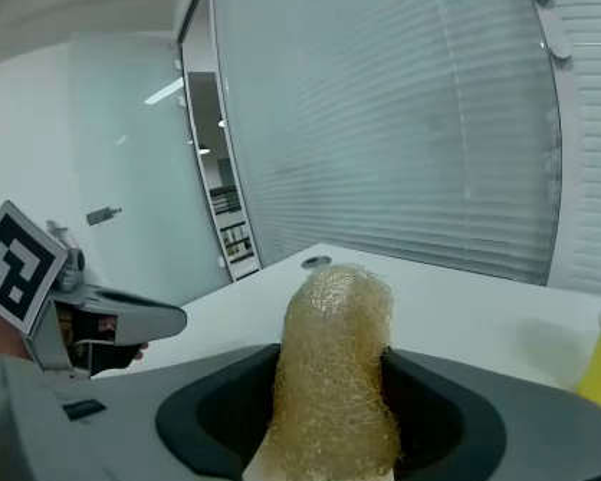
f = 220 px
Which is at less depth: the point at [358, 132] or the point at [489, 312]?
the point at [489, 312]
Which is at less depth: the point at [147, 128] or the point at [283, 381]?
the point at [283, 381]
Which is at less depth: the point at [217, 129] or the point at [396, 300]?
the point at [396, 300]
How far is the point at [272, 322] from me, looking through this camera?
11.8 inches
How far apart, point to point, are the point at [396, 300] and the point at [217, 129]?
93.5 inches
